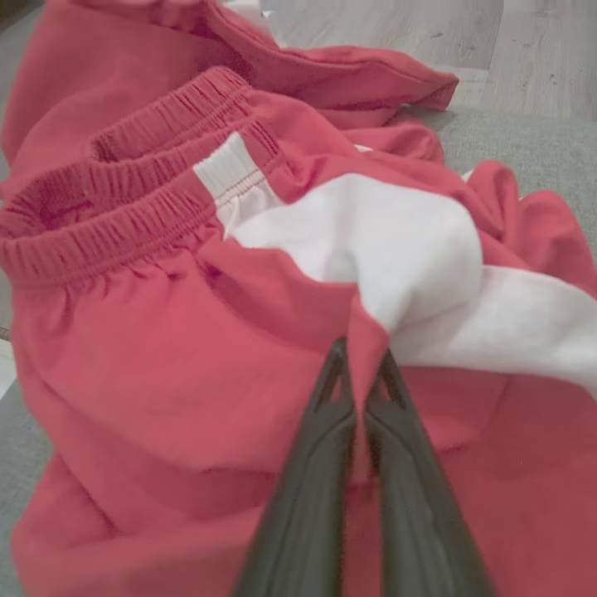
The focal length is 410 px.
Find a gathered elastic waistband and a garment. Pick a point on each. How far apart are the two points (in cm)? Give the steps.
Gathered elastic waistband: at (143, 185), depth ~ 17.2 cm
Garment: at (215, 239), depth ~ 15.7 cm
Offset in the image plane ~ 4.6 cm
Depth offset = 17.2 - 15.7 = 1.5 cm
Distance = sqrt(offset in the image plane**2 + depth offset**2) = sqrt(4.6**2 + 1.5**2) = 4.8 cm
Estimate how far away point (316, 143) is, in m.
0.17
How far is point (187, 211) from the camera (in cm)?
16.3
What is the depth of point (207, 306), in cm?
13.8
